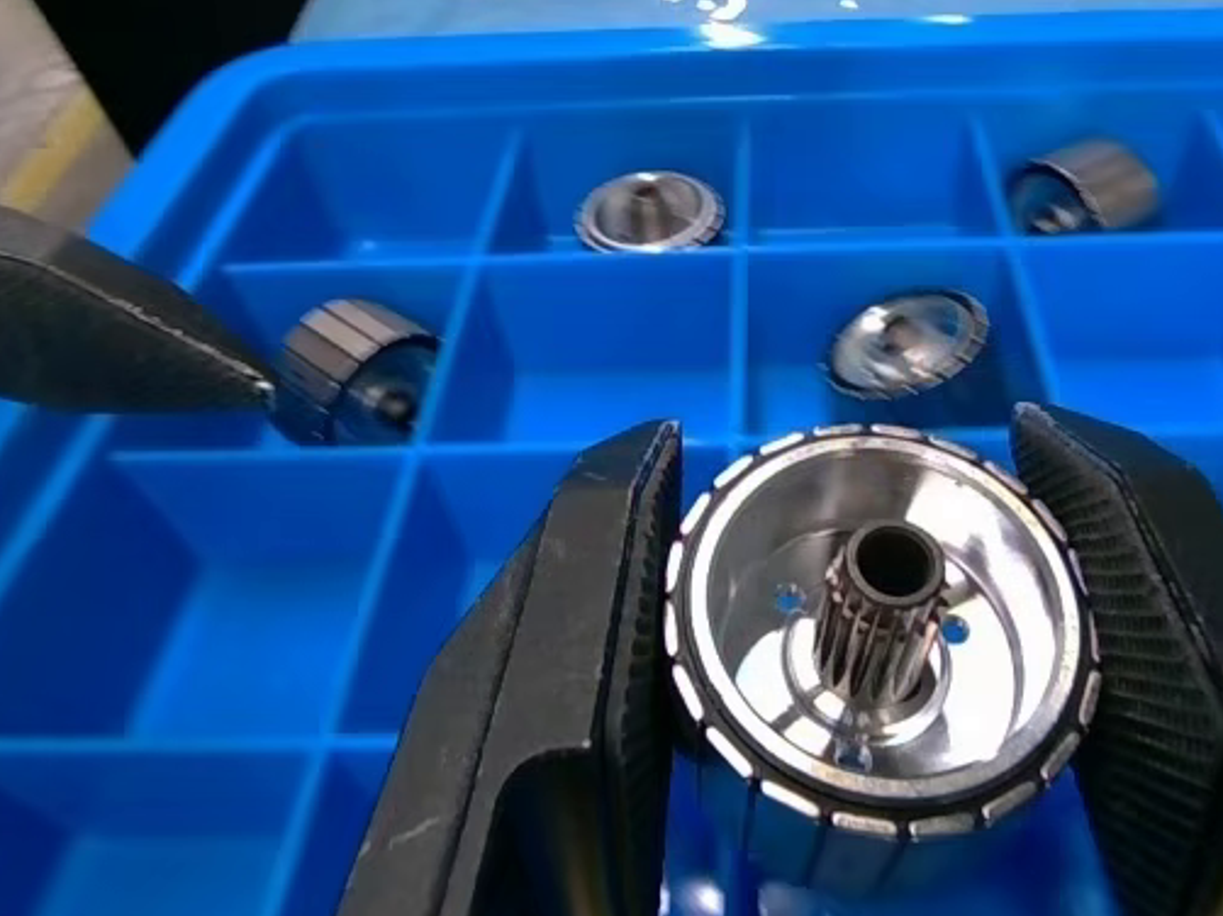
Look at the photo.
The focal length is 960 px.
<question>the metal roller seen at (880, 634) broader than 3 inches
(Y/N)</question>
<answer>N</answer>
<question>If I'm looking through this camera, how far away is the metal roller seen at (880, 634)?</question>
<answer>about 2.9 inches</answer>
